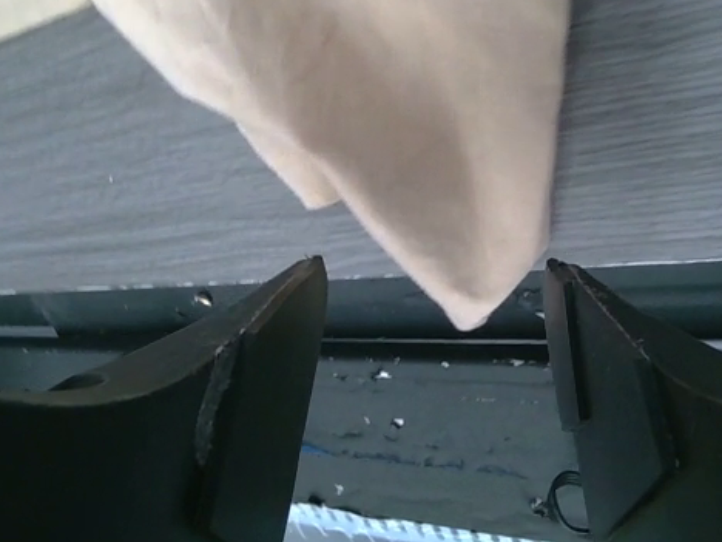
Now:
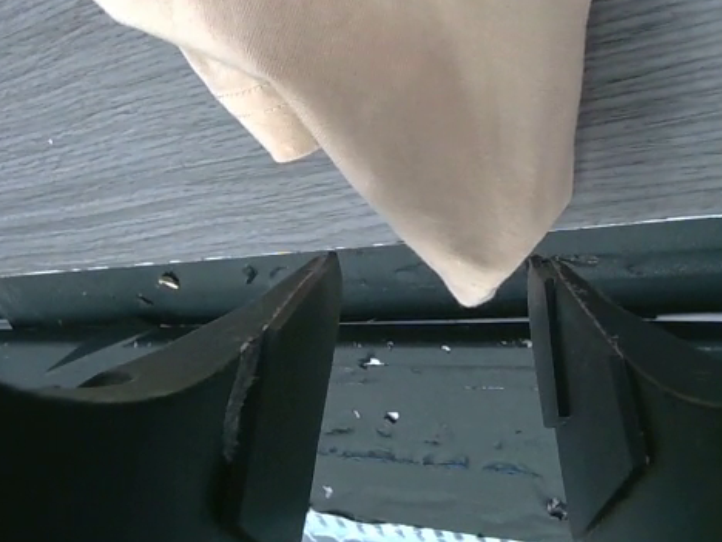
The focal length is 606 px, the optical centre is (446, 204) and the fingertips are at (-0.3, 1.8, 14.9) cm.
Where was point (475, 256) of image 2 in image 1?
[469, 290]
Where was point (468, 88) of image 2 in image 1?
[463, 157]
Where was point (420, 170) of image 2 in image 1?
[422, 223]
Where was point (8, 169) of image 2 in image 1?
[71, 200]
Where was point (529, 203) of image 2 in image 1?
[514, 247]
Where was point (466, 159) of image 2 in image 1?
[462, 211]
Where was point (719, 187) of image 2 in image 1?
[668, 240]
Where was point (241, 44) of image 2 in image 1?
[284, 122]
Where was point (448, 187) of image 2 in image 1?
[447, 233]
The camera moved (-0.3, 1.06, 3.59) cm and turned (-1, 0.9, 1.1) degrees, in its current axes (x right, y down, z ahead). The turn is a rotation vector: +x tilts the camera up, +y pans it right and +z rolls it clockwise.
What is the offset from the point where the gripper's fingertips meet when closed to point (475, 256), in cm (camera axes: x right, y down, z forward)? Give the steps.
In image 1: (469, 290)
Lens distortion: small
Without the rotation = (469, 290) rotated by (1, -0.9, -1.1) degrees = (461, 279)
Parallax in y = 279 - 256 = 23 px
Pixels from centre = 279 - 204 = 75 px
Depth = (focal length * move down - pixels from centre * move ahead) / parallax = (606 * 1.06 - 75 * 3.59) / 23 = (642.36 - 269.25) / 23 = 373.11 / 23 = 16.2 cm
Right of the camera = (x - centre x) * depth / focal length = (475 - 446) * 16.2 / 606 = 0.8 cm
Down from the camera = (y - centre y) * depth / focal length = (256 - 204) * 16.2 / 606 = 1.4 cm
Offset = (right, down, depth) - fingertips = (0.8, 1.4, 16.2) - (-0.3, 1.8, 14.9) = (1.1, -0.4, 1.3) cm
Between the fingers? maybe
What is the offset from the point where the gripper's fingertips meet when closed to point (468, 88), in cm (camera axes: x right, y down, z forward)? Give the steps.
In image 1: (463, 157)
Lens distortion: small
Without the rotation = (463, 157) rotated by (1, -0.9, -1.1) degrees = (452, 146)
Parallax in y = 146 - 88 = 58 px
Pixels from centre = 146 - 204 = -58 px
Depth = (focal length * move down - pixels from centre * move ahead) / parallax = (606 * 1.06 - (-58) * 3.59) / 58 = (642.36 - (-208.22)) / 58 = 850.58 / 58 = 14.7 cm
Right of the camera = (x - centre x) * depth / focal length = (468 - 446) * 14.7 / 606 = 0.5 cm
Down from the camera = (y - centre y) * depth / focal length = (88 - 204) * 14.7 / 606 = -2.8 cm
Offset = (right, down, depth) - fingertips = (0.5, -2.8, 14.7) - (-0.3, 1.8, 14.9) = (0.8, -4.6, -0.2) cm
Between the fingers? no
